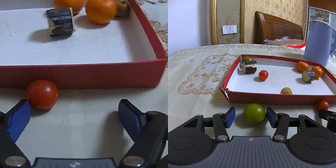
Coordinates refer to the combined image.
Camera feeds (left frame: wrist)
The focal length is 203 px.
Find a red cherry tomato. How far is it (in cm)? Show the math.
Pixel: (43, 94)
Edge pixels: (34, 81), (52, 107)
Apparent size = √((52 − 34)² + (107 − 81)²) = 32 px
True size ≈ 2.6 cm
Distance = focal length × true size ÷ apparent size = 203 × 2.6 ÷ 32 = 16.5 cm
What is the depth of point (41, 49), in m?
0.240
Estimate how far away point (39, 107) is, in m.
0.161
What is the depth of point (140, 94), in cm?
17.8
